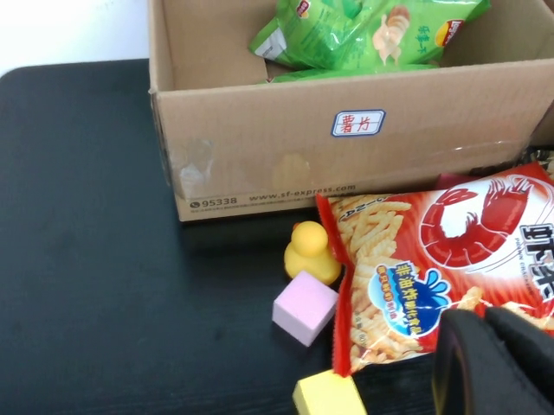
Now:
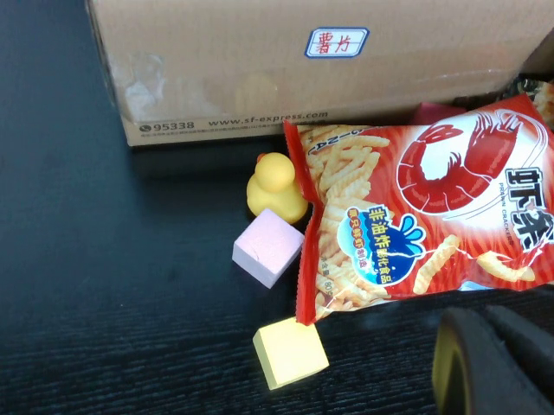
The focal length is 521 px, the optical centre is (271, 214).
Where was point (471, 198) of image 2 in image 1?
[490, 252]
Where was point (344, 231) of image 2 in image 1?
[374, 286]
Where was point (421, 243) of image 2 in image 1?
[446, 295]
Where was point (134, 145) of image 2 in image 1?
[185, 220]
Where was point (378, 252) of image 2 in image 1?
[407, 304]
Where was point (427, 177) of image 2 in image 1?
[447, 235]
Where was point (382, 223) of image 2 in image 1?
[408, 278]
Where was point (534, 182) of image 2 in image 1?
[548, 237]
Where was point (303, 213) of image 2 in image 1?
[337, 275]
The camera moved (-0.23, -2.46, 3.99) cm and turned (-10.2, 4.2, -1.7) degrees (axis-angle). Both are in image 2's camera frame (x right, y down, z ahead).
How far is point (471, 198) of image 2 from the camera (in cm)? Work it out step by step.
Same point in image 1: (490, 252)
Lens distortion: small
Without the rotation = (490, 252) rotated by (10.2, -4.2, 1.7) degrees = (447, 165)
Disparity in y = 165 - 198 = -33 px
Pixels from centre = 165 - 214 = -49 px
Depth = (focal length · move down - pixels from centre · move ahead) / disparity = (521 · (-2.46) - (-49) · 3.99) / (-33) = (-1281.66 - (-195.51)) / (-33) = -1086.15 / (-33) = 32.9 cm
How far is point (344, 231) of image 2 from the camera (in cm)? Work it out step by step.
Same point in image 1: (374, 286)
Lens distortion: small
Without the rotation = (374, 286) rotated by (10.2, -4.2, 1.7) degrees = (333, 195)
Disparity in y = 195 - 231 = -36 px
Pixels from centre = 195 - 214 = -19 px
Depth = (focal length · move down - pixels from centre · move ahead) / disparity = (521 · (-2.46) - (-19) · 3.99) / (-36) = (-1281.66 - (-75.81)) / (-36) = -1205.85 / (-36) = 33.5 cm
